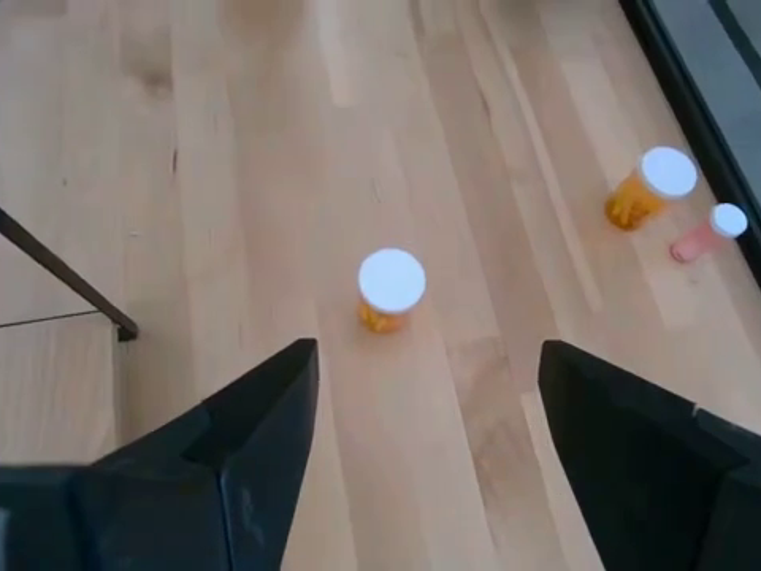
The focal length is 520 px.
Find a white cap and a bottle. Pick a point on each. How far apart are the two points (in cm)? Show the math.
White cap: at (390, 276), depth: about 34.6 cm
Bottle: at (725, 227), depth: about 39.4 cm
Difference in the image plane: about 26.2 cm
Depth difference = 39.4 - 34.6 = 4.8 cm
Total distance = sqrt(difference in the image plane^2 + depth difference^2) = sqrt(26.2^2 + 4.8^2) = 26.6 cm
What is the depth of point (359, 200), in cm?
44.1
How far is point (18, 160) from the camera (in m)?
0.423
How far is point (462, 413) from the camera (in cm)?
38.2
